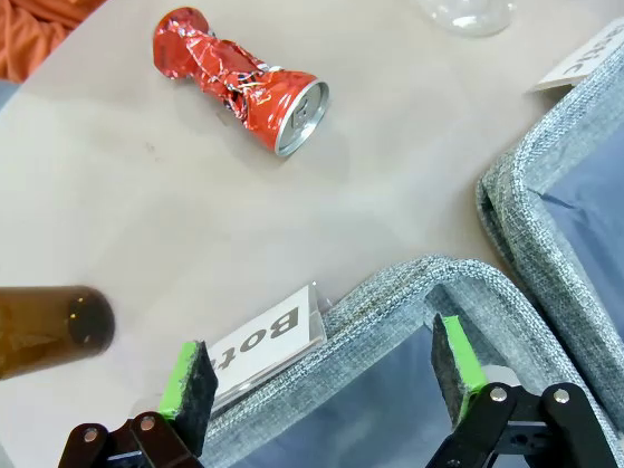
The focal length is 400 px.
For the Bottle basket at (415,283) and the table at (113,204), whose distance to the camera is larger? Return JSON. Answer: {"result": "table"}
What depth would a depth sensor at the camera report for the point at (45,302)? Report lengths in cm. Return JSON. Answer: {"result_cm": 21}
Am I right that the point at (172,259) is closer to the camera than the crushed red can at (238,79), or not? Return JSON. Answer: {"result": false}
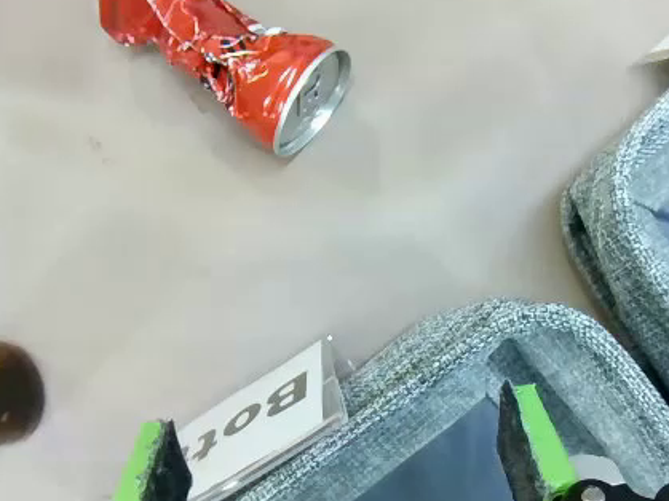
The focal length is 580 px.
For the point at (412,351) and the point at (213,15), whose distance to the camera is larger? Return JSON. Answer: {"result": "point at (213,15)"}
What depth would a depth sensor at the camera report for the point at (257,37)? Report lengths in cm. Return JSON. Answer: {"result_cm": 23}
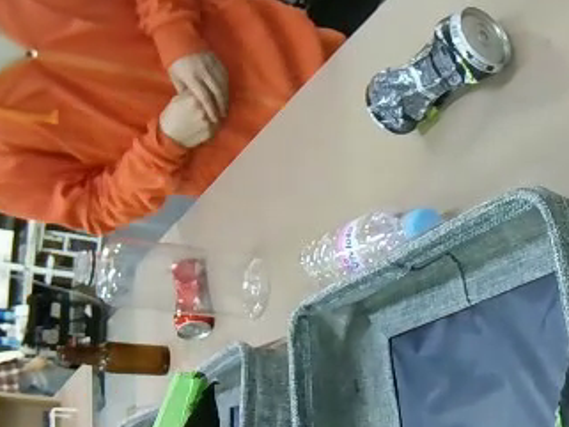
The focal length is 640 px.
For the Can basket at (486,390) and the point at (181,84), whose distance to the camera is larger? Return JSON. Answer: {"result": "point at (181,84)"}
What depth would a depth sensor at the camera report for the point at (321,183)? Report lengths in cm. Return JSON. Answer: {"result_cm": 71}
